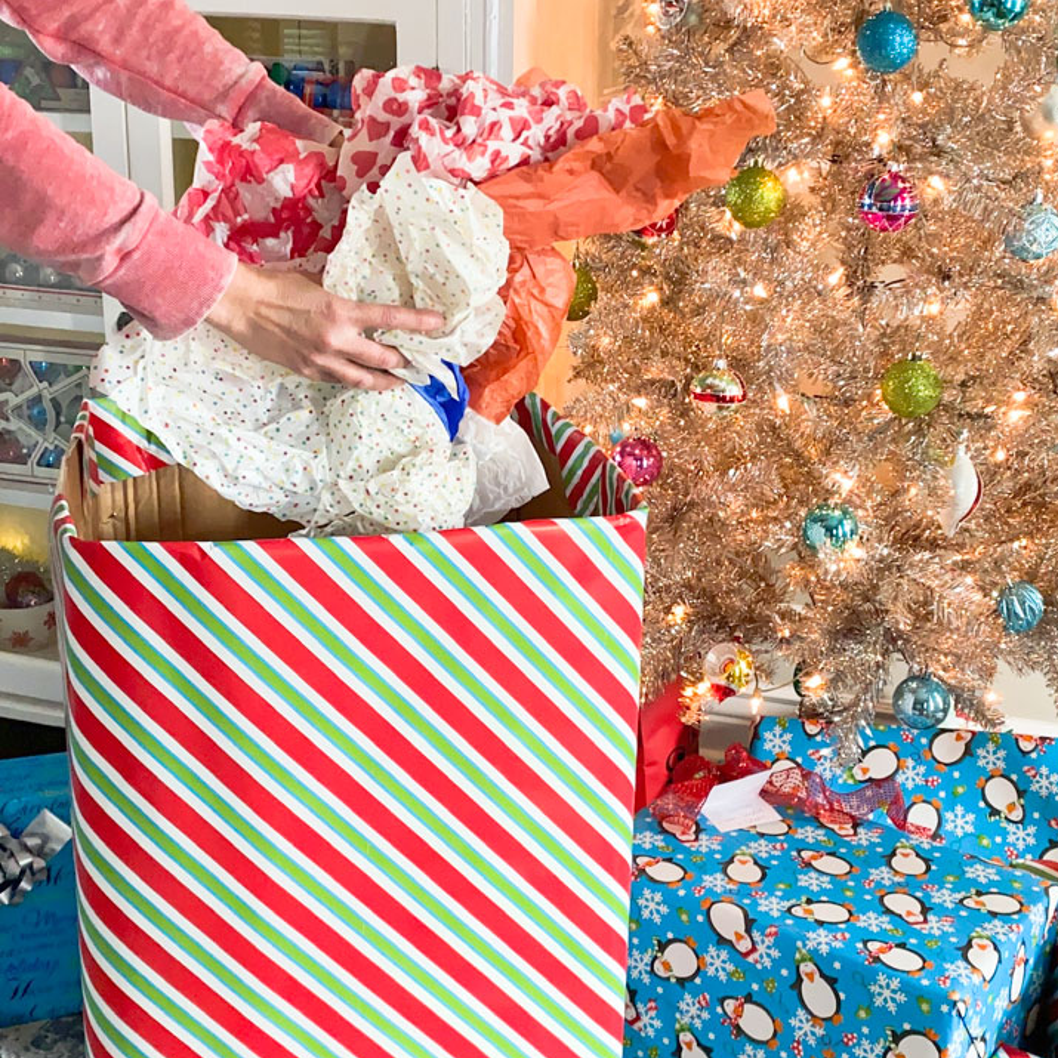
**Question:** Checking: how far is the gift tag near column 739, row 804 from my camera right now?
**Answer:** That's 201.0 cm.

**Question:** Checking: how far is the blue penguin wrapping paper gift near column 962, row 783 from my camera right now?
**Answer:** That's 217.9 cm.

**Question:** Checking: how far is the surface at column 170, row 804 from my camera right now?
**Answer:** That's 121.0 cm.

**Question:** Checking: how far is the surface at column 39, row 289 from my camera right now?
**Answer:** That's 235.2 cm.

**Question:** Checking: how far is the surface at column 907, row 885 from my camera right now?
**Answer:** That's 185.7 cm.

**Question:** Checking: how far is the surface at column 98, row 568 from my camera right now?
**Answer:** That's 117.4 cm.

